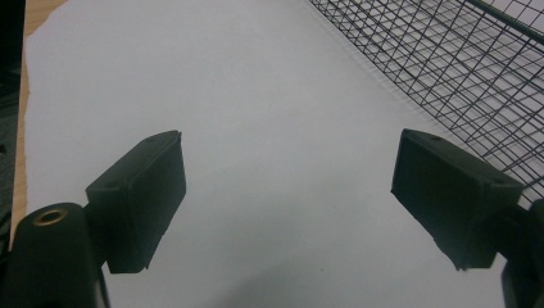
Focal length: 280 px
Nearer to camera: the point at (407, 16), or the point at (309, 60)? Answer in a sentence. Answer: The point at (309, 60) sits closer.
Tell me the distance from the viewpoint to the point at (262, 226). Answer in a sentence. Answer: It's 152 millimetres away.
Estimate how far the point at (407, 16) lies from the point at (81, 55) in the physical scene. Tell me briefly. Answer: Just about 311 millimetres.
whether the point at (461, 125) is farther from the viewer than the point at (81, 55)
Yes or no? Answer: No
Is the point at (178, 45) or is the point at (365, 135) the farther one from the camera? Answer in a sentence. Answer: The point at (178, 45) is farther.
